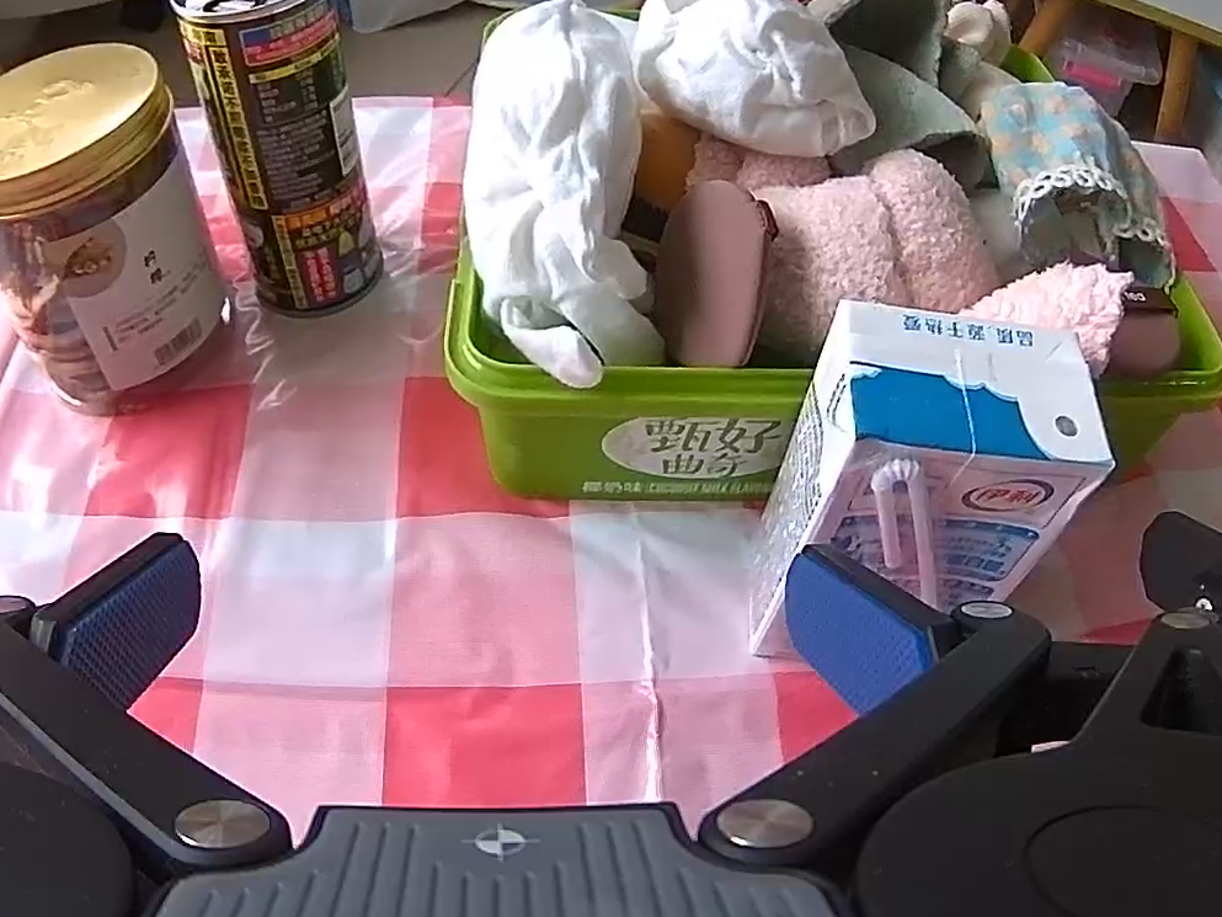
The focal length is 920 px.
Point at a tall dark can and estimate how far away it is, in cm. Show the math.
Location: (281, 132)
Edges: (216, 151), (352, 110)
Size in pixels = √((352 − 216)² + (151 − 110)²) = 142 px
Actual size ≈ 4.7 cm
Distance from the camera = focal length × actual size / size in pixels = 920 × 4.7 / 142 = 30.5 cm
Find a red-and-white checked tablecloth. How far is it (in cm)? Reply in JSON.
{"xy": [305, 495], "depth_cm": 28.8}
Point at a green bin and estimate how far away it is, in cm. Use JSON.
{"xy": [543, 432], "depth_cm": 25.4}
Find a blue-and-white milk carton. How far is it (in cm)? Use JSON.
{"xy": [945, 470], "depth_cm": 17.2}
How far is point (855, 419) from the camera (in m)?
0.17
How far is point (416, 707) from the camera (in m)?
0.24
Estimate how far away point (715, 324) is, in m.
0.23
